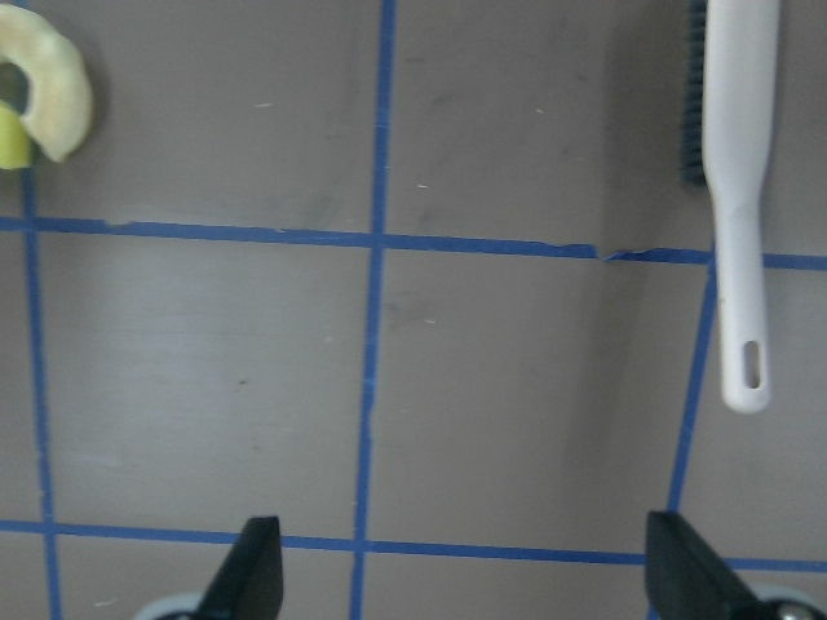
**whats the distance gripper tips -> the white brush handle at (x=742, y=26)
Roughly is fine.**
Roughly 33 centimeters.

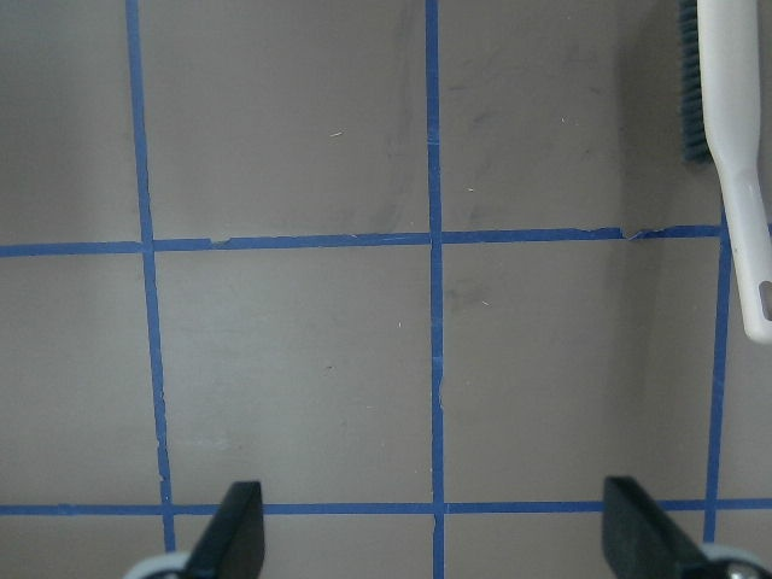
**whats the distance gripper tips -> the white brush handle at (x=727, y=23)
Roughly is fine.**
Roughly 40 centimeters.

